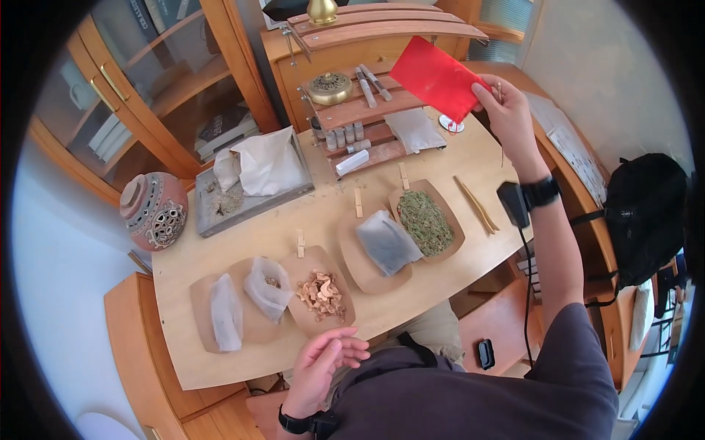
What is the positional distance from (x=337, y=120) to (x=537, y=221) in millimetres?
348

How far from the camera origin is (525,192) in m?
0.242

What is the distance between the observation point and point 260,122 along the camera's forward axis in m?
0.679

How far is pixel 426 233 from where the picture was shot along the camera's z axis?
439 mm

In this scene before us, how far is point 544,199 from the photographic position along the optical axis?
8.83 inches

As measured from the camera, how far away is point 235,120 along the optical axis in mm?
688

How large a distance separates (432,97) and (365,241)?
0.935 feet

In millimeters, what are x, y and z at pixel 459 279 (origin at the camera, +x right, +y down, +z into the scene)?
(213, 105, 423)

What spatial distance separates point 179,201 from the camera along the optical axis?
423 mm

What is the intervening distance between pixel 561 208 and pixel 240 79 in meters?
0.775

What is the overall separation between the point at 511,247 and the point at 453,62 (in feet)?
1.391

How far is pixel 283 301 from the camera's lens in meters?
0.371

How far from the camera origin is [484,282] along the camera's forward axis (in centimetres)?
111.8

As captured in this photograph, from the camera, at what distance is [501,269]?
47.03 inches

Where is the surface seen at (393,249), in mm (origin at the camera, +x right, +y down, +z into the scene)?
(68, 39, 411)

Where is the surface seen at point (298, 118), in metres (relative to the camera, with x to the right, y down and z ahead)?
(-0.192, -0.364, 0.668)

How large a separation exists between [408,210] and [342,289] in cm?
20.9

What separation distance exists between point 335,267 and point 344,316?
9.5 cm
